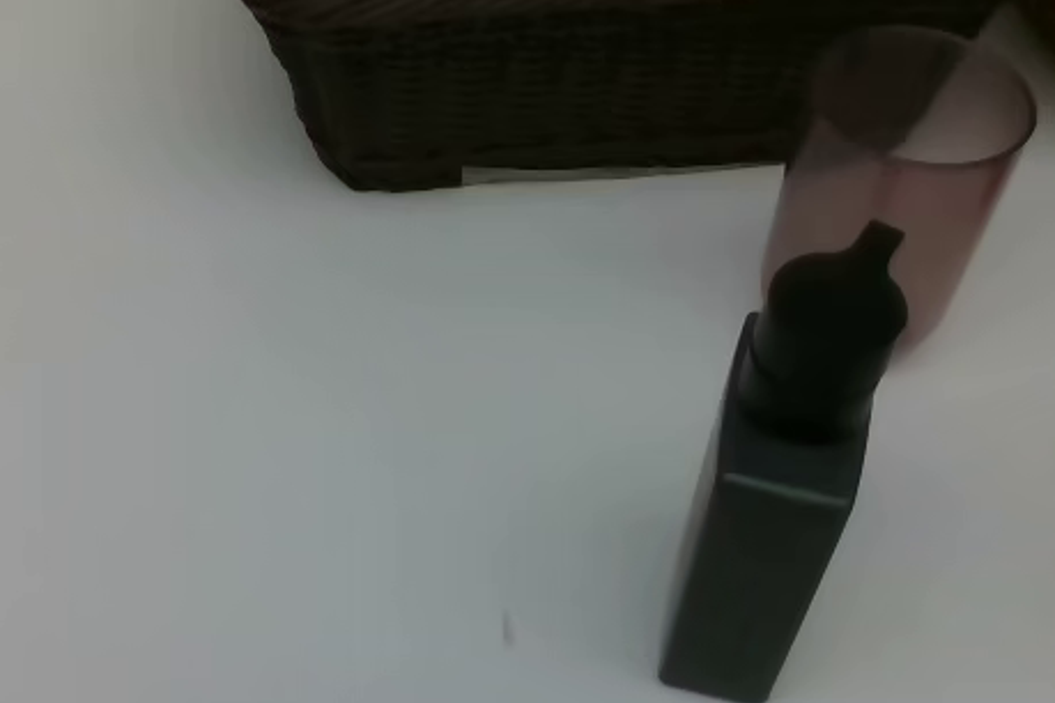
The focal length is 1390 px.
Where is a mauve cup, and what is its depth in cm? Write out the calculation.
Position in the image: (920, 127)
Endpoints: (802, 140), (990, 214)
Size in the image = sqrt((990 - 802)**2 + (214 - 140)**2) = 202 px
Actual size ~ 6.3 cm
Distance from the camera = focal length * actual size / size in the image = 1390 * 6.3 / 202 = 43.4 cm
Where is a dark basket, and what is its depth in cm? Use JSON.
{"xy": [447, 49], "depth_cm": 46.9}
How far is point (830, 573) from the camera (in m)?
0.441
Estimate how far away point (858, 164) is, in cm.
42.6
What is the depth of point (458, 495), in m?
0.452
